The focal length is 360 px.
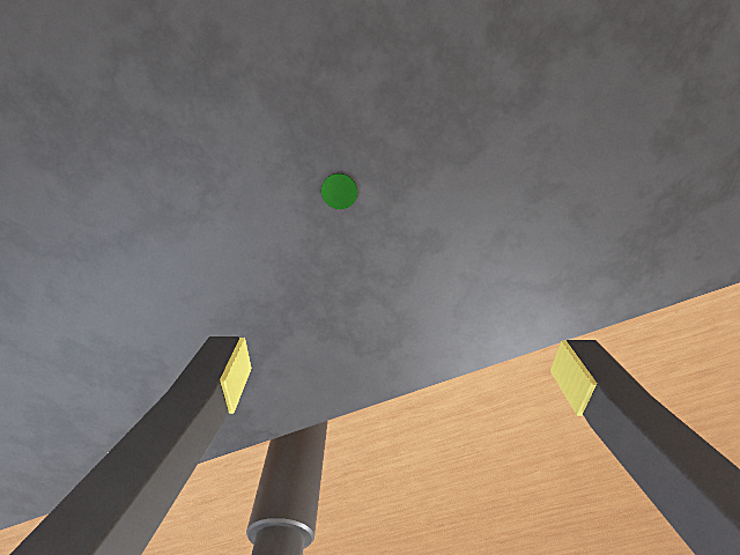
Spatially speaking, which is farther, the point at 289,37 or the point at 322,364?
the point at 322,364

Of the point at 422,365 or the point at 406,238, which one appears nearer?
the point at 406,238

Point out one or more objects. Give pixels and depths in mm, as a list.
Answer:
- coin (339,191): 251 mm

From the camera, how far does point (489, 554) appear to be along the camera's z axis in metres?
1.949

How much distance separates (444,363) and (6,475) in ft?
1.774

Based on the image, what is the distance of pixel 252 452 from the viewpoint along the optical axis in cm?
147.4

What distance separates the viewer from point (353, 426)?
54.69 inches

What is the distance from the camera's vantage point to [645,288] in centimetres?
29.6

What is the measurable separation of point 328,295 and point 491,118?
0.579 feet

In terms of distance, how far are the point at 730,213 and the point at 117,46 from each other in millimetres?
425

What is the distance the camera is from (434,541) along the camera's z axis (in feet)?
6.142

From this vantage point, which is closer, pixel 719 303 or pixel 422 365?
pixel 422 365

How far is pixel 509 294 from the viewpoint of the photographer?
0.298 meters

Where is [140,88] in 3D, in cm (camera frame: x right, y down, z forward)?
(-14.1, -11.6, 21.9)

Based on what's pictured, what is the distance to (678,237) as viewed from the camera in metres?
0.272

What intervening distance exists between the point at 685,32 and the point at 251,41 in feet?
0.823

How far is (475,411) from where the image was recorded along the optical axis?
1347 millimetres

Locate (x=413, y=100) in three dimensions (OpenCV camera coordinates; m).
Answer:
(0.027, -0.111, 0.223)
